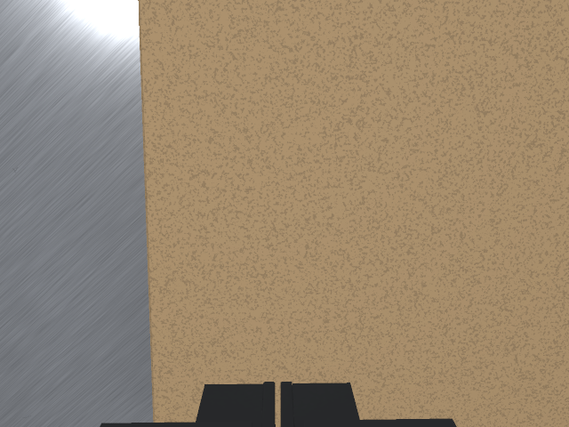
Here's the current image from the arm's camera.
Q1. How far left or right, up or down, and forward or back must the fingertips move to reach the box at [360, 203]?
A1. Right 0.025 metres, up 0.025 metres, forward 0.066 metres.

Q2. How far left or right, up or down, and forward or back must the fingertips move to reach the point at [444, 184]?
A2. Right 0.050 metres, up 0.030 metres, forward 0.066 metres.

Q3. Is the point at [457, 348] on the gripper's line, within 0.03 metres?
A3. No.

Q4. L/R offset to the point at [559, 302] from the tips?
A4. Right 0.089 metres.

